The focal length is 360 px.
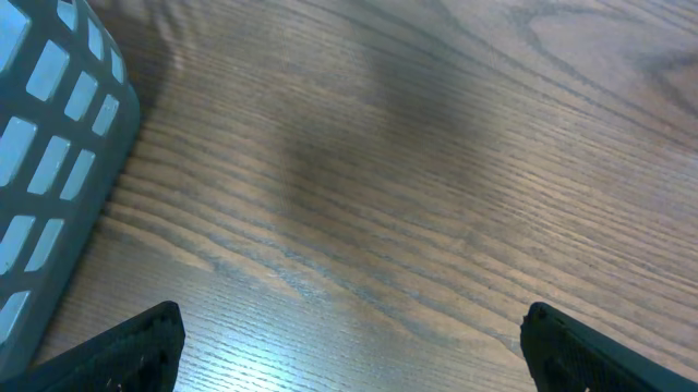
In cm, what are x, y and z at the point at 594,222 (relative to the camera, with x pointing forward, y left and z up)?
(25.4, -17.6, -1.9)

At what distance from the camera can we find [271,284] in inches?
8.90

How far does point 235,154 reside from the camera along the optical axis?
0.239 m

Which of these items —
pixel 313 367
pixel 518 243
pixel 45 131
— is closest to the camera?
pixel 45 131

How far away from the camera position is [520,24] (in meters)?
0.278

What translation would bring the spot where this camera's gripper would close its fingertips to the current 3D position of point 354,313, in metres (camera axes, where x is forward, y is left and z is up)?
(0.132, -0.003, -0.041)

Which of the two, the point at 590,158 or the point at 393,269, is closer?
the point at 393,269

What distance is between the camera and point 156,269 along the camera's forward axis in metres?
0.221

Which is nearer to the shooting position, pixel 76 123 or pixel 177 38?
pixel 76 123

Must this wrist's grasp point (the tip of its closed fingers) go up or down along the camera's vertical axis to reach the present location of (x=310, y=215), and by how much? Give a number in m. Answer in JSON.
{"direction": "up", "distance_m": 0.021}

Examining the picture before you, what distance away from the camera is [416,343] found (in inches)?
8.97

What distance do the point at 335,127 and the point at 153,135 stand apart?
4.82 inches

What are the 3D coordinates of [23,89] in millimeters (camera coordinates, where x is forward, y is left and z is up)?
(129, 120, 39)

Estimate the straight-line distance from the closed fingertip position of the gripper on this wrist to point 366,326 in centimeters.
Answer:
14.1

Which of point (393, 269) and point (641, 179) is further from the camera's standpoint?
point (641, 179)

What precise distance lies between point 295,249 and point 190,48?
161 millimetres

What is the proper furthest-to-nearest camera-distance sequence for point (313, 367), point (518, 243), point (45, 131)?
1. point (518, 243)
2. point (313, 367)
3. point (45, 131)

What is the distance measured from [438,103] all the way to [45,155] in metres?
0.229

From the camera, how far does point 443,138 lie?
0.255 meters

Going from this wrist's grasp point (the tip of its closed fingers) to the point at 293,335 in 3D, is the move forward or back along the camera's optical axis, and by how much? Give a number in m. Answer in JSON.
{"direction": "forward", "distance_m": 0.127}

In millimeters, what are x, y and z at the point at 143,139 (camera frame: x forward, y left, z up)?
(234, 139, 38)

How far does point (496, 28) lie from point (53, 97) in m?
0.285

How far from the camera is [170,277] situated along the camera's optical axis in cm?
22.1

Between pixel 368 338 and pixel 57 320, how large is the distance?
0.189m

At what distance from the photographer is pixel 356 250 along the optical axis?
0.770ft

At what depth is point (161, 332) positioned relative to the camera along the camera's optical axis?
0.086 m

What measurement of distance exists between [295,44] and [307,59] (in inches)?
0.58
